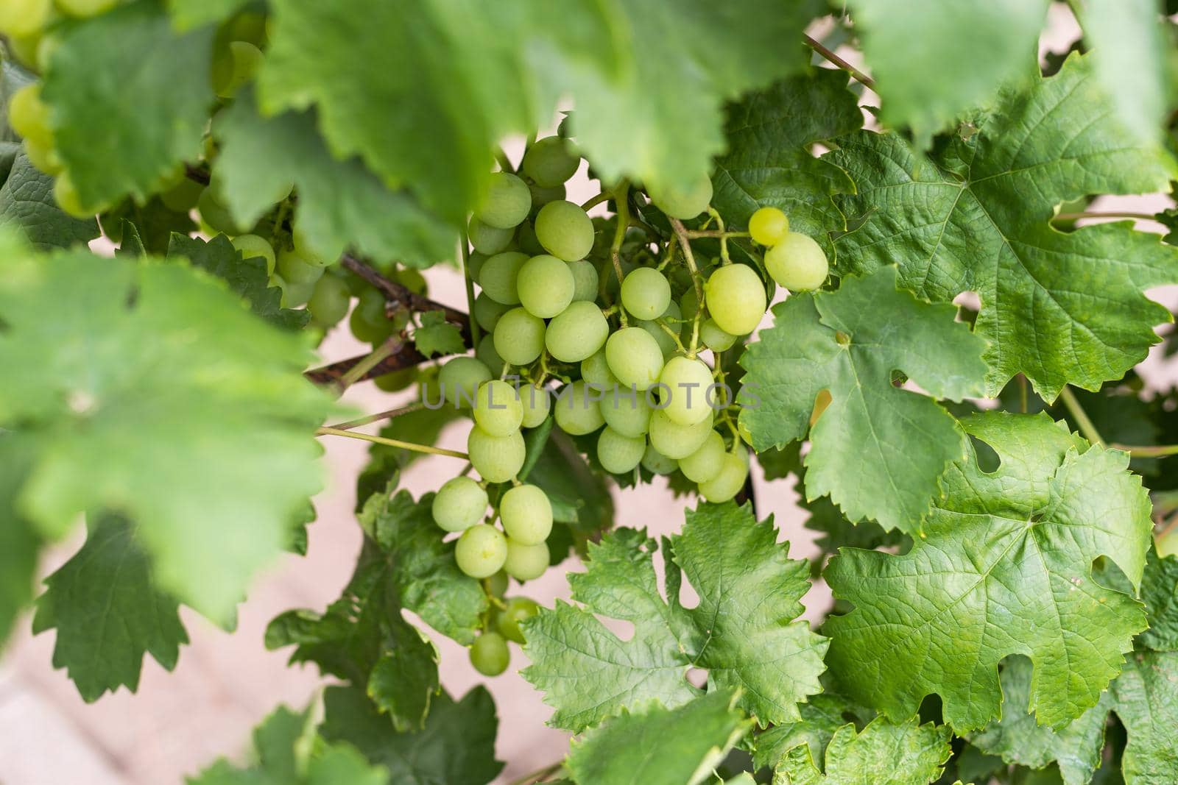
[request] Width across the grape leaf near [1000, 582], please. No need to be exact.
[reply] 9 centimeters.
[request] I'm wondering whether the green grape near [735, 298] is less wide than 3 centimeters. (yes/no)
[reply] Yes.
